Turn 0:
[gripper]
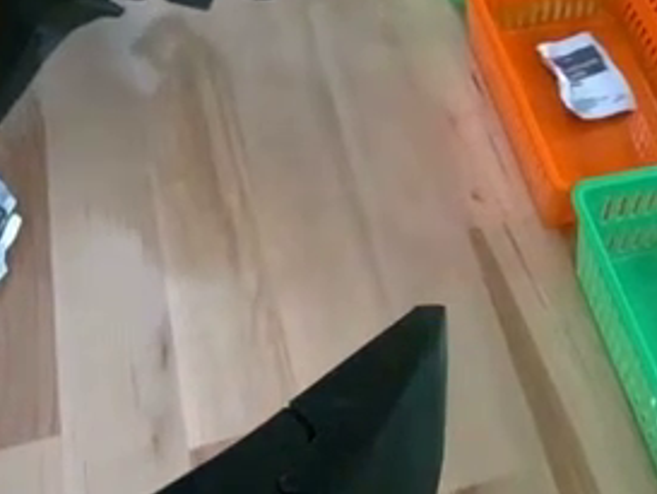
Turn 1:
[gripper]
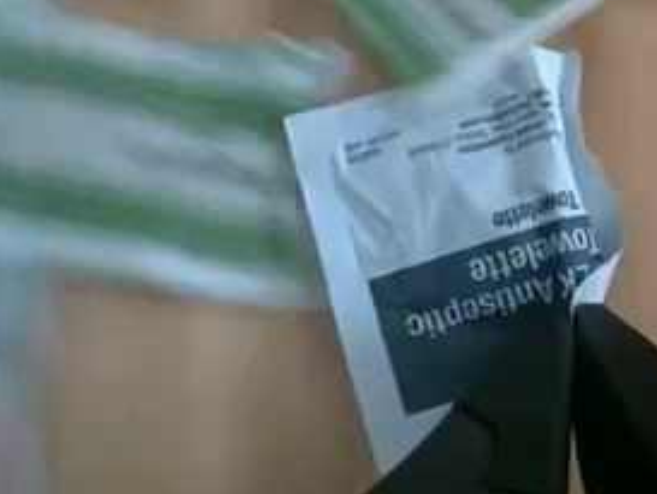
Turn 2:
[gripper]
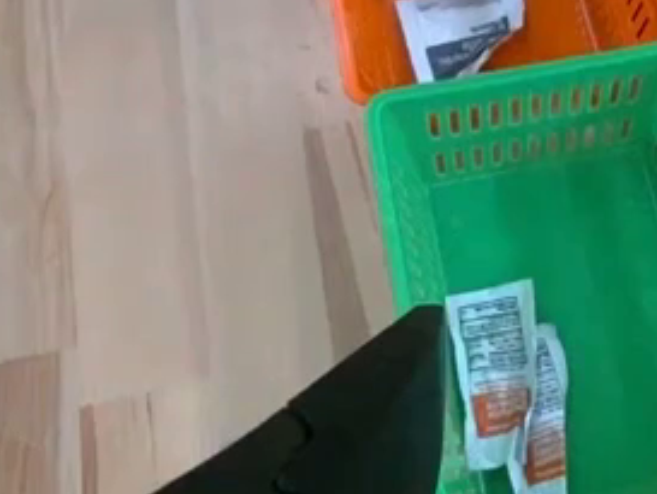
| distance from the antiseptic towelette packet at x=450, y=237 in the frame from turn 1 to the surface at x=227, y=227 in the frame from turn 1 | 0.032 m |
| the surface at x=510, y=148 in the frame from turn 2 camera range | 0.277 m |
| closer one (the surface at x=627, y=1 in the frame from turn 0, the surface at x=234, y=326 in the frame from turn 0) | the surface at x=234, y=326 in the frame from turn 0 |
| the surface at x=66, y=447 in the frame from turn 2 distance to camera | 0.299 m |
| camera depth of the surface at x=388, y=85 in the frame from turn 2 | 0.298 m |
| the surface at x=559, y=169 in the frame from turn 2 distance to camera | 0.286 m |
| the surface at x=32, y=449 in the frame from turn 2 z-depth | 0.301 m |
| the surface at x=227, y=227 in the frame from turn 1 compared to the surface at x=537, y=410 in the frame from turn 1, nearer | the surface at x=537, y=410 in the frame from turn 1 |
